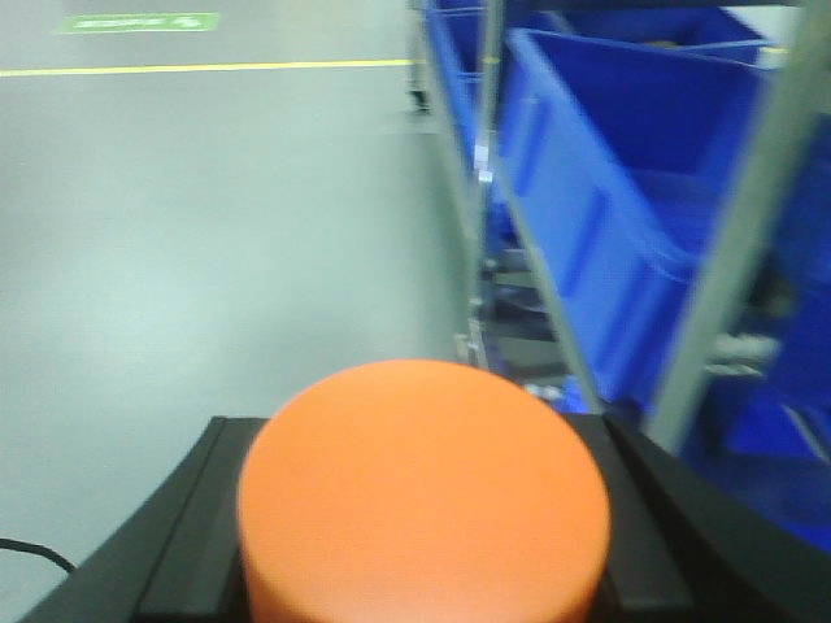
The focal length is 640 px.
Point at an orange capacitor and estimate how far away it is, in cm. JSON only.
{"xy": [417, 492], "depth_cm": 7.7}
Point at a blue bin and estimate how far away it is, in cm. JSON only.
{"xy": [625, 136], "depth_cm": 88.8}
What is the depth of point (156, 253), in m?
1.819
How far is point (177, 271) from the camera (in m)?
1.760
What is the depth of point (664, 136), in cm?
89.5
